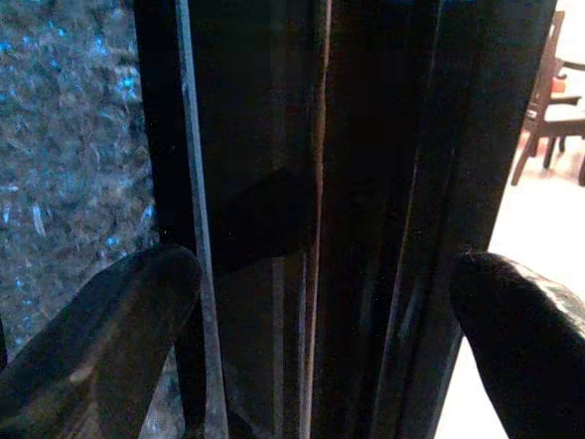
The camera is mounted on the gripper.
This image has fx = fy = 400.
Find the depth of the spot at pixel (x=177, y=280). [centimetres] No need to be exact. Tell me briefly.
Approximately 9 cm.
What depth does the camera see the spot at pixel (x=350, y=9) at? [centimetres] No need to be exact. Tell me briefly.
Depth: 9 cm.
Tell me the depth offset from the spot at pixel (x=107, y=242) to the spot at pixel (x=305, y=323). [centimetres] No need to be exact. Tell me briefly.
Roughly 2 cm farther from the camera.
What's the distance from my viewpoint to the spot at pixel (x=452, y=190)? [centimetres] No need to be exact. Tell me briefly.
10 cm or so.
